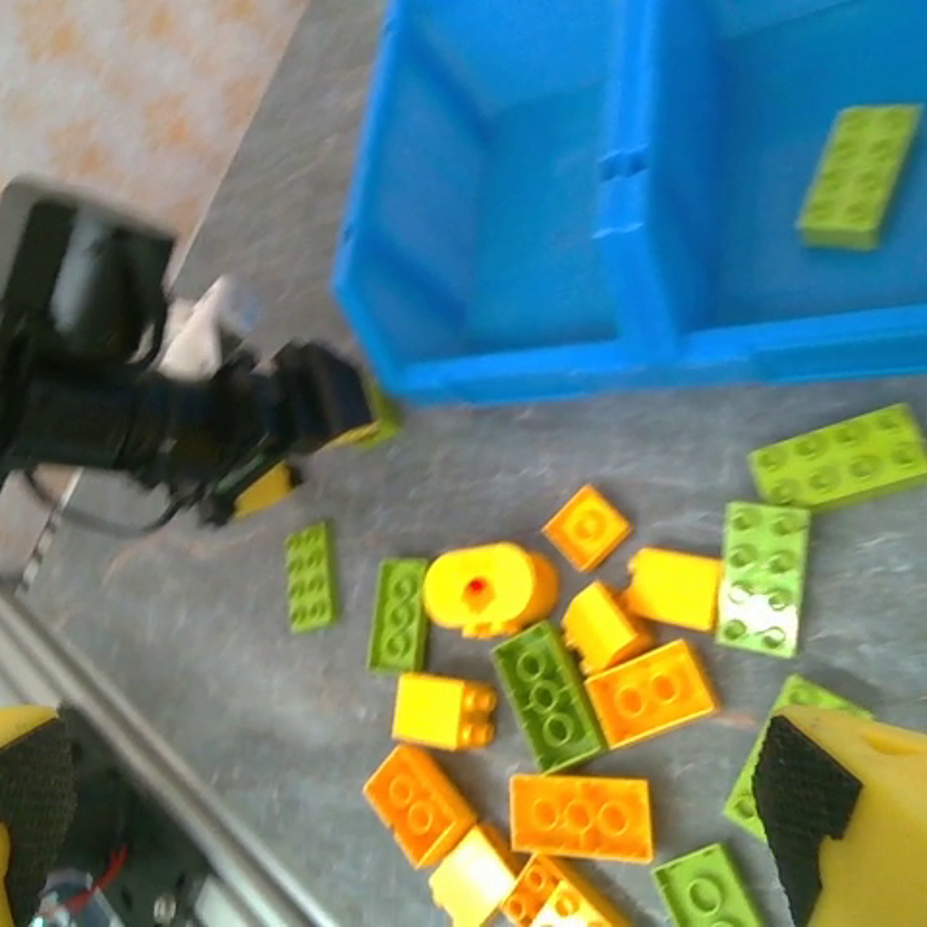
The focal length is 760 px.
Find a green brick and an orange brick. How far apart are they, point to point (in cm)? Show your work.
Green brick: at (871, 454), depth ≈ 31.3 cm
Orange brick: at (653, 694), depth ≈ 33.0 cm
Gap in the image plane ≈ 13.6 cm
Depth gap = 33.0 − 31.3 = 1.7 cm
Straight-line distance = √(gap in the image plane² + depth gap²) = √(13.6² + 1.7²) = 13.7 cm
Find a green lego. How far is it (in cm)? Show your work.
Position in the image: (871, 136)
Edge pixels: (833, 245), (879, 107)
Size in pixels = √((879 − 833)² + (245 − 107)²) = 145 px
Physical size ≈ 6.7 cm
Distance = focal length × physical size ÷ size in pixels = 760 × 6.7 ÷ 145 = 35.1 cm
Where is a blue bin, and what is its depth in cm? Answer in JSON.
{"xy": [584, 172], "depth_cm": 45.8}
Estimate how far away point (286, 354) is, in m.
0.415
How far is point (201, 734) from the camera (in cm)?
50.1
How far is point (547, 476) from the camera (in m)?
0.415
